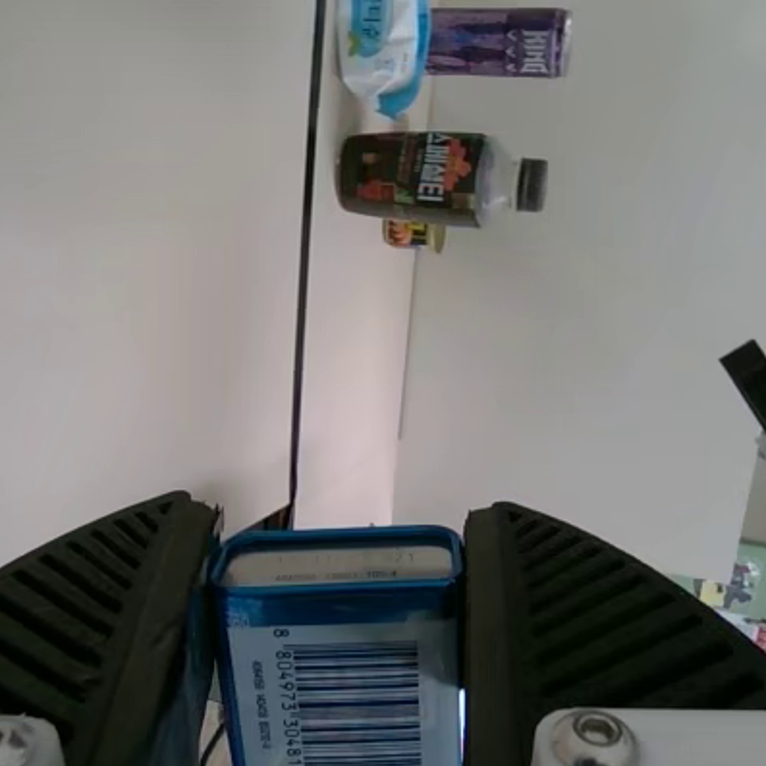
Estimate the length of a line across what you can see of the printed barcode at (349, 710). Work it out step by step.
Actual size ≈ 1.8 cm
Edge pixels: (298, 712), (419, 708)
Apparent size = √((419 - 298)² + (712 - 708)²) = 121 px
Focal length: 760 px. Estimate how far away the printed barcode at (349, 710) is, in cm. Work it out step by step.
Distance = focal length · actual size / apparent size = 760 · 1.8 / 121 = 11.3 cm
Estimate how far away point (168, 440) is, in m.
0.43
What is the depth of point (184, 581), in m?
0.10
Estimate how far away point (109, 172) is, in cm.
35.2
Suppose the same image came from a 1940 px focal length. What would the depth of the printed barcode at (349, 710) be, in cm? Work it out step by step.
Distance = focal length · actual size / apparent size = 1940 · 1.8 / 121 = 28.9 cm
